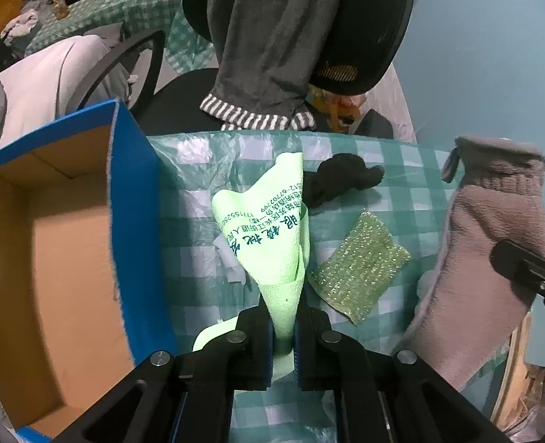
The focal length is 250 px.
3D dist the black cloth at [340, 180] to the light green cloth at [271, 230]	0.140 m.
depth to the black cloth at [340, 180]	0.229 m.
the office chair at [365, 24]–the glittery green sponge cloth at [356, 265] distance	0.399 m.
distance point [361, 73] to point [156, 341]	0.502 m.
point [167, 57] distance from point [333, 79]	1.127 m.
